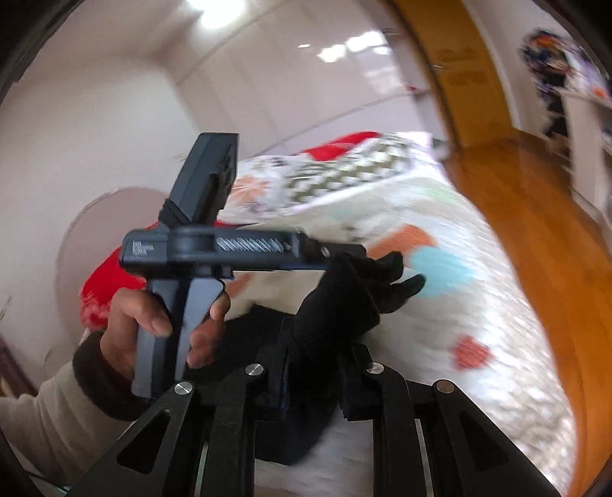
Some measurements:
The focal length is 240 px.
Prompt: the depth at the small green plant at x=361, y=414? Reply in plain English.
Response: I don't see the small green plant anywhere in the frame.

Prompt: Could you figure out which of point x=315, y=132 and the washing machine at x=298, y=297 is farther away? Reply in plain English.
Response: I can't answer that: there isn't a washing machine in the photo.

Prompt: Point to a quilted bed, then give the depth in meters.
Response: x=478, y=306, 0.211m

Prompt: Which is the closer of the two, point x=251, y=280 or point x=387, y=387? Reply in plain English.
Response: Depth-wise, of point x=251, y=280 and point x=387, y=387, the nearer is point x=387, y=387.

